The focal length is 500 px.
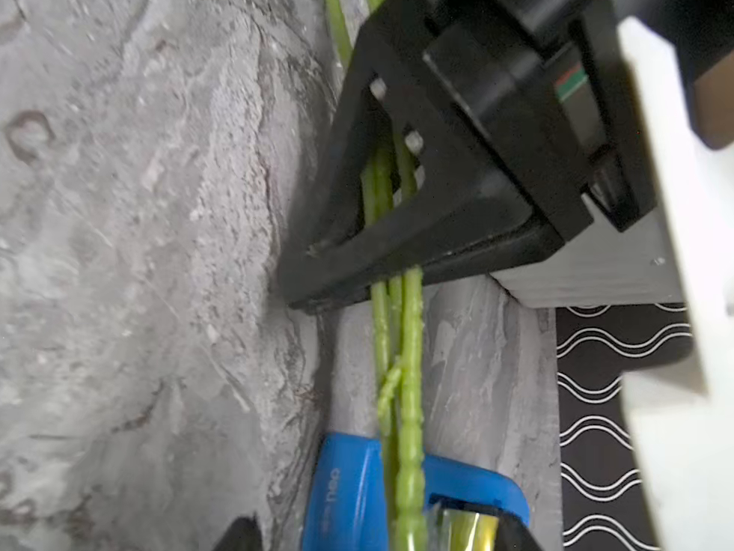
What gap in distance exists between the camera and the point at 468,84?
10.0 centimetres

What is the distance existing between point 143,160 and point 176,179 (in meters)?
0.012

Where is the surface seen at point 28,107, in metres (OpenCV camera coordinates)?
(-0.093, -0.043, 0.140)

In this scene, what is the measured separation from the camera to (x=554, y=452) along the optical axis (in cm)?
44.5

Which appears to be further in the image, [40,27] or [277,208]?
[277,208]

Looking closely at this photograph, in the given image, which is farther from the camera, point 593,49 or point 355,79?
point 355,79

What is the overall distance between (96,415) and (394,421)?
0.085 m

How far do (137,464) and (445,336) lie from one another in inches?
7.79

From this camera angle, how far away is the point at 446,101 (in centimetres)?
11.8

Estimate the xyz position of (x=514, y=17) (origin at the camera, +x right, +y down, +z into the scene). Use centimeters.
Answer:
(2.8, -4.6, 9.3)

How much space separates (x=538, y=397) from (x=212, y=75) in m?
0.356

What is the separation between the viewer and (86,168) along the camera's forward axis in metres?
0.151

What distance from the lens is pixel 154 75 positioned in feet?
0.564

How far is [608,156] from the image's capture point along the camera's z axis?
0.119 m

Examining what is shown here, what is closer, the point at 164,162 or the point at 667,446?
the point at 667,446

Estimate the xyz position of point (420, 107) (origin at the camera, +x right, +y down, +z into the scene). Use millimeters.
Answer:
(13, -39, 122)

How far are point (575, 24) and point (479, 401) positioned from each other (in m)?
0.278

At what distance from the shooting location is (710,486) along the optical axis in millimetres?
79

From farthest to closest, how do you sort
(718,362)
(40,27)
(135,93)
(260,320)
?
1. (260,320)
2. (135,93)
3. (40,27)
4. (718,362)

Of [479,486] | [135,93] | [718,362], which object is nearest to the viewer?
[718,362]

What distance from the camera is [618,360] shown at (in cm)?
49.7

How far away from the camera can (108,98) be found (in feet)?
0.520

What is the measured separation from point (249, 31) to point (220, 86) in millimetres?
32
